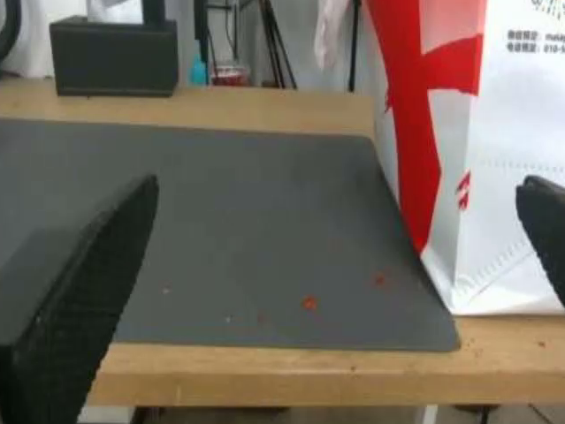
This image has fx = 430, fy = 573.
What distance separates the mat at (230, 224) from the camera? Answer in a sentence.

I'd estimate 432 millimetres.

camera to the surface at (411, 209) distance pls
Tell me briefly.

Close to 358 millimetres.

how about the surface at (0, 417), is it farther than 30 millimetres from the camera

Yes

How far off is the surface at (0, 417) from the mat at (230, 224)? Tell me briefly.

Close to 360 millimetres.

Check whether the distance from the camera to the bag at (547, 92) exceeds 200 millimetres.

Yes

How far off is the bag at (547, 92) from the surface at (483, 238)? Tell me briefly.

Around 86 millimetres.

